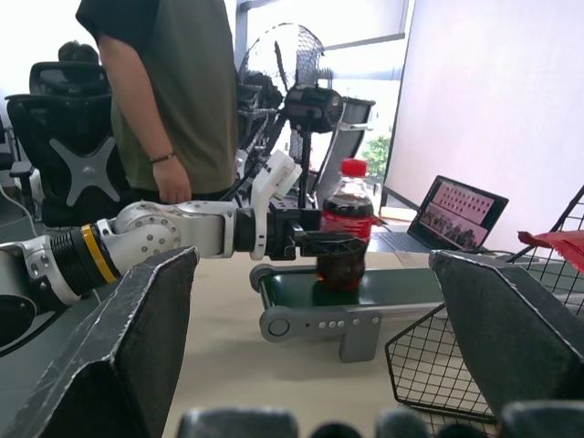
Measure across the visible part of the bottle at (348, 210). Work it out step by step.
Physical size ≈ 15.4 cm
Opposite edges: (341, 291), (354, 158)
Size in the image = √((354 − 341)² + (291 − 158)²) = 134 px
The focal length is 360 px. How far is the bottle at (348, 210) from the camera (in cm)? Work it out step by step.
Distance from the camera = focal length × physical size / size in the image = 360 × 15.4 / 134 = 41.4 cm
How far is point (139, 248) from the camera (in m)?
0.316
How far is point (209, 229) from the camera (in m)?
0.352
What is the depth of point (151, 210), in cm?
33.0
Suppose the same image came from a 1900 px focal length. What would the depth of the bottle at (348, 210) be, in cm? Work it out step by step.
Distance from the camera = focal length × physical size / size in the image = 1900 × 15.4 / 134 = 218.4 cm
